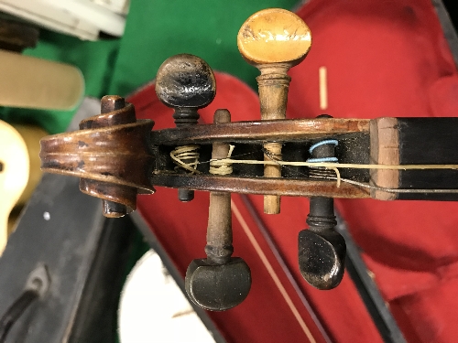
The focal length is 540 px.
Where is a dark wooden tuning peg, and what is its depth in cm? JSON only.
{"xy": [218, 263], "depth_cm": 17.8}
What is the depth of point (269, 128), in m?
0.163
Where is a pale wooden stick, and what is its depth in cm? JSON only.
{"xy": [323, 88], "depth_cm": 27.5}
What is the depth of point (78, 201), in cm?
27.8
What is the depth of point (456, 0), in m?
0.255
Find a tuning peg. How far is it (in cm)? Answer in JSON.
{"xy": [274, 63], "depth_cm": 16.8}
